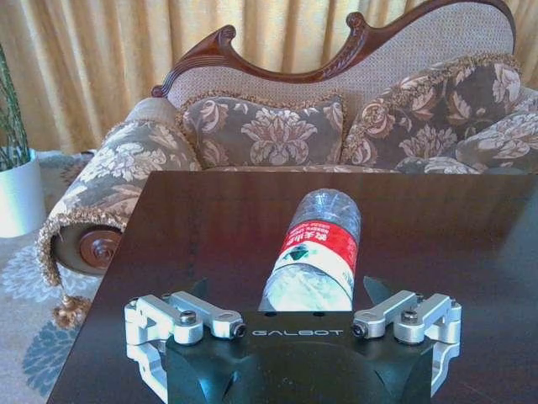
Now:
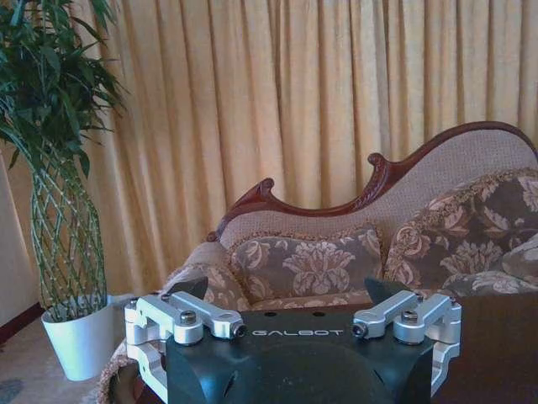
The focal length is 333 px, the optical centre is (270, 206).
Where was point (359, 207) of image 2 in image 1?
[327, 76]
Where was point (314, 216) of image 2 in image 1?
[278, 81]
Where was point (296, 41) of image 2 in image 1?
out of view
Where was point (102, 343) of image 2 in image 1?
[31, 199]
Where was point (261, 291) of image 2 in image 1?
[214, 157]
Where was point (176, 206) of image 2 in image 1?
[108, 49]
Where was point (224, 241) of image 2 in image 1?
[172, 97]
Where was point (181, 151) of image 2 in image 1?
out of view
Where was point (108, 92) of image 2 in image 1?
out of view
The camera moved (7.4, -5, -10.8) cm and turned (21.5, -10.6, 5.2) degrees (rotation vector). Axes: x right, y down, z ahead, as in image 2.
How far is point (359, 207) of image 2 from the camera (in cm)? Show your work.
In image 1: (327, 76)
Lens distortion: small
Without the rotation = (327, 76) rotated by (-21.5, 10.6, -5.2) degrees = (381, 197)
Disparity in x = 381 - 359 = 22 px
Pixels from centre = 381 - 270 = 111 px
Depth = (focal length * move right - pixels from centre * move ahead) / disparity = (333 * 7.4 - 111 * (-10.8)) / 22 = (2464.2 - (-1198.8)) / 22 = 3663 / 22 = 166.5 cm
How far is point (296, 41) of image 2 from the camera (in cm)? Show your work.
In image 1: out of view, so can't triangulate
Depth ≈ 206.6 cm
